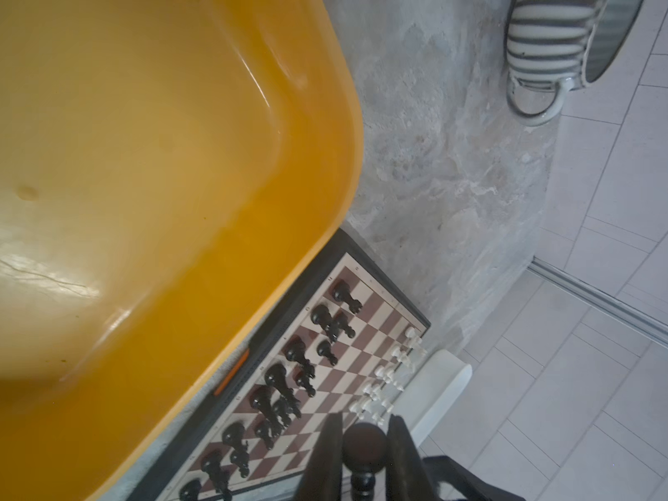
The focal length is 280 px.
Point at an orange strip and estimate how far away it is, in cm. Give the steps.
Position in the image: (246, 353)
Edge pixels: (215, 395), (249, 351)
Apparent size = √((249 − 215)² + (395 − 351)²) = 56 px
Physical size ≈ 4.4 cm
Distance = focal length × physical size / apparent size = 280 × 4.4 / 56 = 22.0 cm
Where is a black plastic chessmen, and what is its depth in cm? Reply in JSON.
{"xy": [296, 348], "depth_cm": 24.9}
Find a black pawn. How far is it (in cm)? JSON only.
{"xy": [302, 380], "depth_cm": 27.9}
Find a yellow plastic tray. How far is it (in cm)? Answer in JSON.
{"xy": [168, 120], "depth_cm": 13.2}
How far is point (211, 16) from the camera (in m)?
0.125
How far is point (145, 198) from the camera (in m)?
0.140
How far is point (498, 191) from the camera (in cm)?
42.1
